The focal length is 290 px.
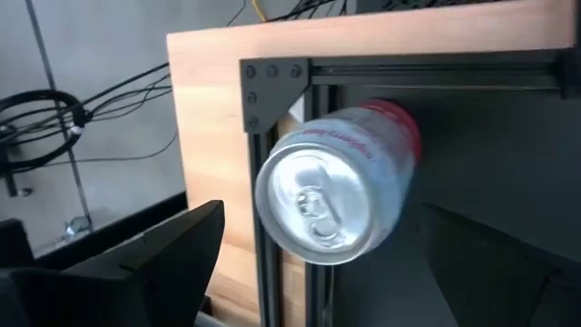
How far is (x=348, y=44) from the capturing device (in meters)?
0.213

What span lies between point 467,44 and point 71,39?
2076 millimetres

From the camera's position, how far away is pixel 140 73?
56.41 inches

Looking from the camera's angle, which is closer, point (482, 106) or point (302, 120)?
point (482, 106)

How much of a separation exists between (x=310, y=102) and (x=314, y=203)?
11.8 centimetres

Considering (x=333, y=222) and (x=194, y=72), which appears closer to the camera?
(x=333, y=222)

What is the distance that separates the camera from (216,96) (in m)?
0.284

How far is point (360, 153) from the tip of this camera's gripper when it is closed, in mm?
29

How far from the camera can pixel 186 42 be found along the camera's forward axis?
0.924 ft

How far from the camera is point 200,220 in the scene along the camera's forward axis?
0.086 m

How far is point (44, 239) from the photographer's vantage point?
264.9cm

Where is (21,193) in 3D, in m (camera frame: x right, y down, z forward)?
(-2.398, 0.242, 2.563)

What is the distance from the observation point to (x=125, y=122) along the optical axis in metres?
1.609

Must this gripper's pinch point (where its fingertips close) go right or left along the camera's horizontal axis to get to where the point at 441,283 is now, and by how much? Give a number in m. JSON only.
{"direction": "right", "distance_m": 0.036}

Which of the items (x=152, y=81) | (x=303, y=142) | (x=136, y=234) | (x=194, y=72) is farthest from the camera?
(x=152, y=81)

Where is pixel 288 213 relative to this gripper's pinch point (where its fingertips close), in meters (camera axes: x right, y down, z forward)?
(-0.012, 0.002, 0.019)

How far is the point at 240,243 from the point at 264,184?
213 millimetres

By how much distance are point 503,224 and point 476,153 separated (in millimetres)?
56

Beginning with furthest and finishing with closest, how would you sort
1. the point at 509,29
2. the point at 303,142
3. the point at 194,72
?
the point at 194,72, the point at 509,29, the point at 303,142

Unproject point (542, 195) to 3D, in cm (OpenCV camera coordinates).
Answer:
(16.3, 1.9, 19.0)

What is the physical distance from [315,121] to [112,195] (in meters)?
2.138

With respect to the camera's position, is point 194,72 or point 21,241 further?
point 21,241

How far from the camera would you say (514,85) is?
16.5 cm

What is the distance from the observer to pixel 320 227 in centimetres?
12.2

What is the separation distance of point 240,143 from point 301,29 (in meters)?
0.119

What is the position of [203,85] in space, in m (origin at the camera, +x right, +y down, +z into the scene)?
(-0.088, -0.079, 0.288)

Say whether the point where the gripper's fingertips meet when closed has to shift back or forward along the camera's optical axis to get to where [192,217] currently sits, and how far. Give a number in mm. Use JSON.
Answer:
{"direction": "back", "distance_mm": 21}
